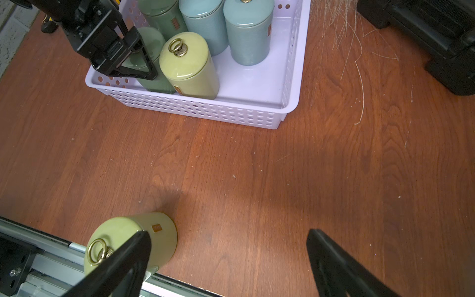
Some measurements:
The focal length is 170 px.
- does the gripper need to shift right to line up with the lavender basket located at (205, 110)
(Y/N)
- N
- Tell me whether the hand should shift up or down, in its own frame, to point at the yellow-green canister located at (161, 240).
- Down.
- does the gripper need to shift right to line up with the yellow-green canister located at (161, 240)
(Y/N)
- N
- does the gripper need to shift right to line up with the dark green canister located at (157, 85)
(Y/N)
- N
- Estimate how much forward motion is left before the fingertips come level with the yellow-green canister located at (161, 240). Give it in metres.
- Approximately 0.083 metres.
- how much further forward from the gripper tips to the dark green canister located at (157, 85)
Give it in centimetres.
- About 25.8 centimetres.
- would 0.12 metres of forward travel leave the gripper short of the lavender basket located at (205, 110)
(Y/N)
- Y
